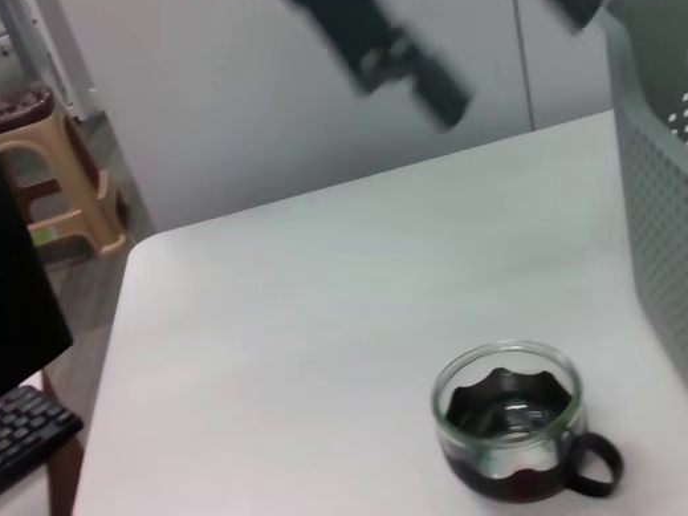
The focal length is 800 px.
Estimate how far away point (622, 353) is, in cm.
46.6
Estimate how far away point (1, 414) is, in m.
0.844
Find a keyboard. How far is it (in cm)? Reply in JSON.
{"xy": [31, 426], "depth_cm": 81.7}
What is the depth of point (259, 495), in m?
0.431
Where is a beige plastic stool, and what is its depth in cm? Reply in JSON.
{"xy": [24, 121], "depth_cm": 224.9}
